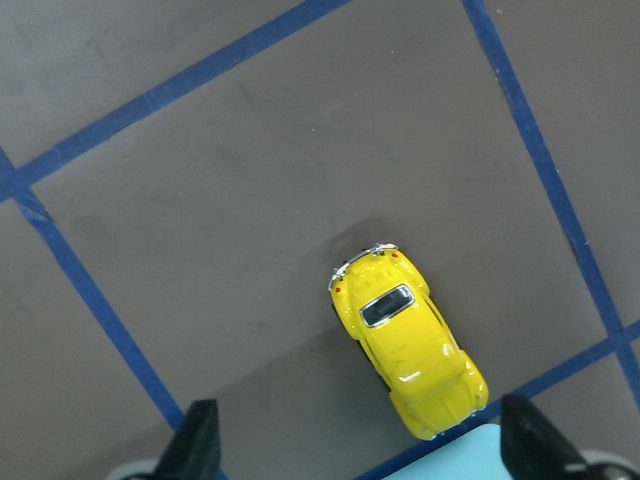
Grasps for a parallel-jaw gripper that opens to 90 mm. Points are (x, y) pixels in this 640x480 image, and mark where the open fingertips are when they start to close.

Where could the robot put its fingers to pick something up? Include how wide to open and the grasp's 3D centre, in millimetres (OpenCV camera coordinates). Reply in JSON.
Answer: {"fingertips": [[353, 370], [457, 306]], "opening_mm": 65, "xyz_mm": [42, 54, 246]}

